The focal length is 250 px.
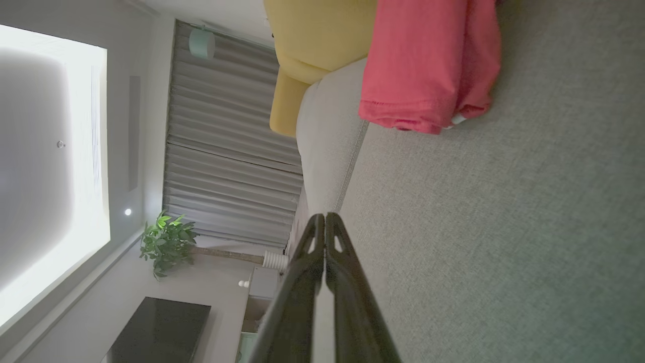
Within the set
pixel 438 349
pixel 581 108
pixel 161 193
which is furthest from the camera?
pixel 161 193

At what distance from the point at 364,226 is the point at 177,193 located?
4122mm

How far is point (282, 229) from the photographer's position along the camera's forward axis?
4.165 meters

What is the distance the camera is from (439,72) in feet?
0.518

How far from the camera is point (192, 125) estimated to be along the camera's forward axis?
3401 millimetres

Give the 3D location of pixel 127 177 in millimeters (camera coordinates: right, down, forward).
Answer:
(-2578, -321, 3214)

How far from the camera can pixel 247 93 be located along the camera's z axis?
3.327 metres

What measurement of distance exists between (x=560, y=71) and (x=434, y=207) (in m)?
0.104

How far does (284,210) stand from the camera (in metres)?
4.041

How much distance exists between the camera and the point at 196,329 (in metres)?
2.449

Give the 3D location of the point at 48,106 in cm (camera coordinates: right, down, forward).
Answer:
(-233.3, -80.7, 197.6)

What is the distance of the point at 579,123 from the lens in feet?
0.352

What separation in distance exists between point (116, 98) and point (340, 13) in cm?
322.0

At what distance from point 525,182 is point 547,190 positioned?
1.2 cm

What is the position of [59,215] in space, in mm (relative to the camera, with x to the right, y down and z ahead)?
(-2605, 134, 2340)

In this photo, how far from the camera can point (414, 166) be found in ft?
0.727

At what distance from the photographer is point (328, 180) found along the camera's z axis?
659mm

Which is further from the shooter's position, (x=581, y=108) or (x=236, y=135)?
(x=236, y=135)

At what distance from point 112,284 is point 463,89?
3702 millimetres

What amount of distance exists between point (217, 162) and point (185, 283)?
1.697m

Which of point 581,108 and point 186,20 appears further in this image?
point 186,20

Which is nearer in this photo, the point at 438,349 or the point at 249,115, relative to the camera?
the point at 438,349

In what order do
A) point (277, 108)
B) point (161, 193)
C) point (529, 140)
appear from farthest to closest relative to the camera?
point (161, 193) → point (277, 108) → point (529, 140)
